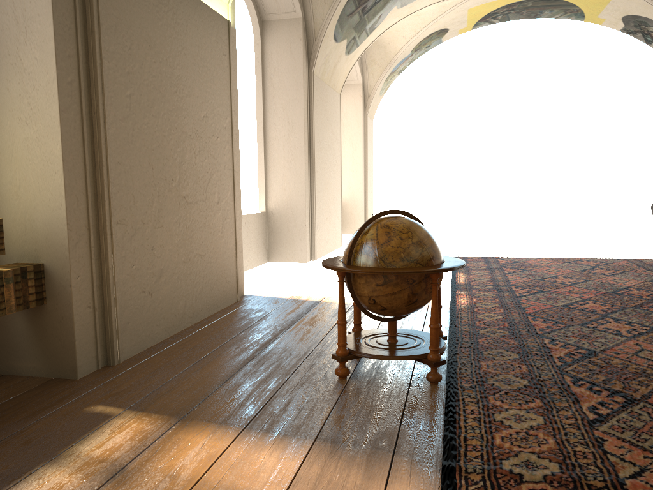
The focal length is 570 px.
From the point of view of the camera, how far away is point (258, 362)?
540 cm

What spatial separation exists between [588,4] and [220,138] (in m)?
15.5

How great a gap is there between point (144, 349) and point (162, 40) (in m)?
3.32

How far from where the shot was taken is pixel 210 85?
24.1 feet

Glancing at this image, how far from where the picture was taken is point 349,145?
19930 millimetres

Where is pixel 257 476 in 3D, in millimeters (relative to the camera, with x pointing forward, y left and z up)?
(3255, 398, -1269)

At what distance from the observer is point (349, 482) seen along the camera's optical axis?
3.17 m

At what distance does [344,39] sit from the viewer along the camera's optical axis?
13.6 metres

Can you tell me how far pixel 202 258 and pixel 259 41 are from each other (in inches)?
267

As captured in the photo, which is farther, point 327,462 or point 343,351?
point 343,351

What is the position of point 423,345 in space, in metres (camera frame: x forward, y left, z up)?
(5.03, -0.86, -0.79)

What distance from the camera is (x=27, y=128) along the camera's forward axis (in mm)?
4783

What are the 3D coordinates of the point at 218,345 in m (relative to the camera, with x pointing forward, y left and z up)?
(6.00, 1.15, -0.95)

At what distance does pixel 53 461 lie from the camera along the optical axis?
136 inches

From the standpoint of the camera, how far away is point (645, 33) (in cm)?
1855

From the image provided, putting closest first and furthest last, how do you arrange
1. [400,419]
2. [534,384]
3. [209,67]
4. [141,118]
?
[400,419]
[534,384]
[141,118]
[209,67]

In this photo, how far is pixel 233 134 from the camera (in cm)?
808

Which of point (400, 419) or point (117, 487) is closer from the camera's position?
point (117, 487)

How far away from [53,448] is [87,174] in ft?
7.99

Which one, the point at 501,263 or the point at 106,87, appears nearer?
the point at 106,87

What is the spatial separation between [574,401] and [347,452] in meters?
1.86

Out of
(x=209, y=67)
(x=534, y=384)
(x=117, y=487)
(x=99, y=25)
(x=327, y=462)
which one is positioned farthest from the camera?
(x=209, y=67)

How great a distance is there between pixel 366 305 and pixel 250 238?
7044mm
